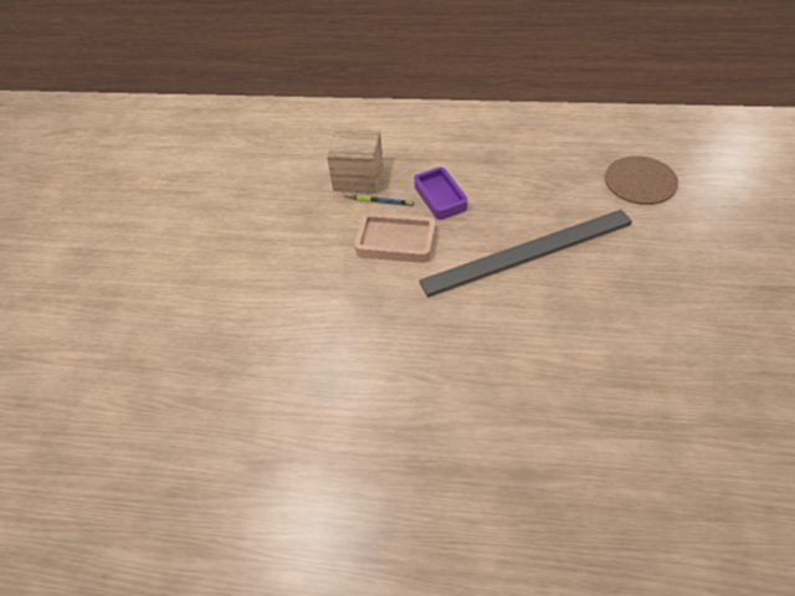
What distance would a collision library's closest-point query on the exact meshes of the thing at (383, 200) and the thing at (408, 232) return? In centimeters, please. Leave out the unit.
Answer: 3
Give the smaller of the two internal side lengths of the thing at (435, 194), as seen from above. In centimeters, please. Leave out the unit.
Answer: 3
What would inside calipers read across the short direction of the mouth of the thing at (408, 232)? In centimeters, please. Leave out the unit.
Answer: 5
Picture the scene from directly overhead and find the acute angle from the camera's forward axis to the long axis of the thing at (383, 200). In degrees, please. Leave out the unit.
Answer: 73
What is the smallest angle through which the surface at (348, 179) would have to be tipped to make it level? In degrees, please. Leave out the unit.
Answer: 90
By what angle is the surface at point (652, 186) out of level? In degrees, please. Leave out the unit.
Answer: 0
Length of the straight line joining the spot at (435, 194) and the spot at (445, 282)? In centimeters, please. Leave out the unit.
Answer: 15
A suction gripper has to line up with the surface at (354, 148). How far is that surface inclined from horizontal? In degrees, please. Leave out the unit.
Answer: 0
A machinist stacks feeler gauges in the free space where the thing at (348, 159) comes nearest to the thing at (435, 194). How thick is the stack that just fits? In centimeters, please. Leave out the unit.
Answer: 5
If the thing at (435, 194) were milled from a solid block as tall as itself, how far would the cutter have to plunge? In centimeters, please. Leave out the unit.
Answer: 1
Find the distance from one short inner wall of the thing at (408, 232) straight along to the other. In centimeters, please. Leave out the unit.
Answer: 8
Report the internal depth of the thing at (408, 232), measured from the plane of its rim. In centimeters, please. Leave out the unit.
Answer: 1
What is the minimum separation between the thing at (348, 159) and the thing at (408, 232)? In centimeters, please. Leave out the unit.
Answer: 5
